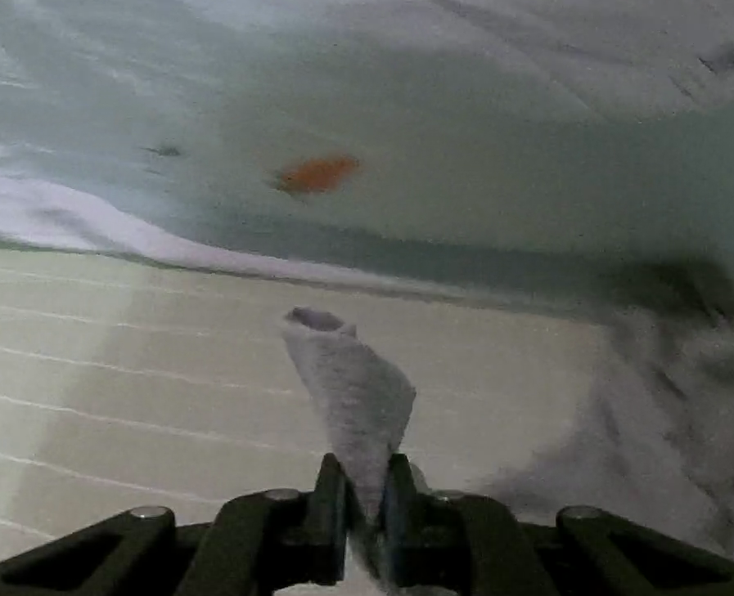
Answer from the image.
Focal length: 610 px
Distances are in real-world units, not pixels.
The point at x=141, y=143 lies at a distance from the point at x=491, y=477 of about 0.345m.
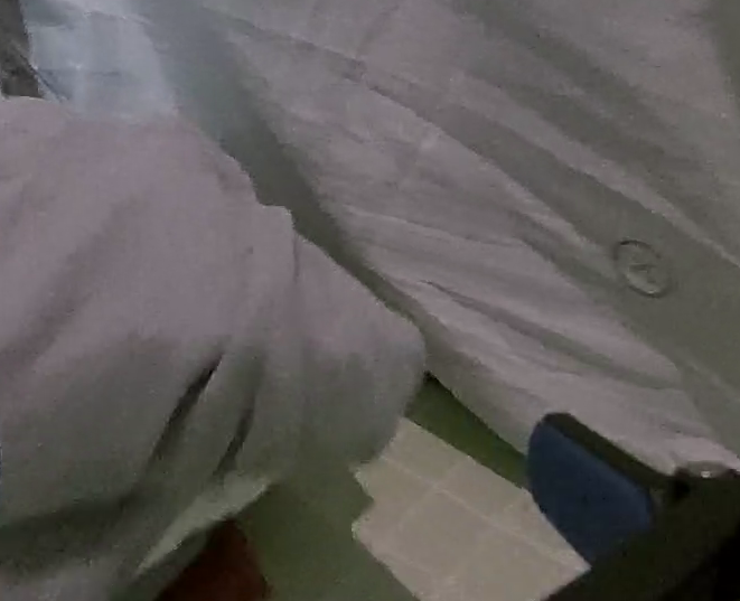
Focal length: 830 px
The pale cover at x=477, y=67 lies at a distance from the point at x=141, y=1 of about 0.209m.
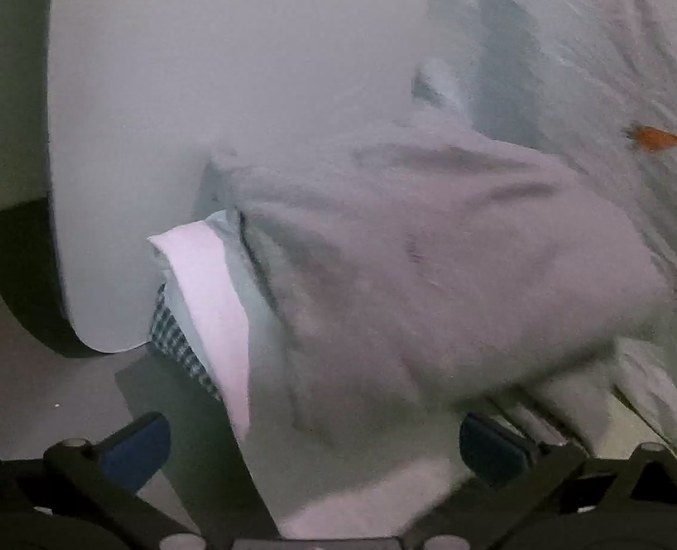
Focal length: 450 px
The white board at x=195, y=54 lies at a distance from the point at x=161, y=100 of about 0.040m.
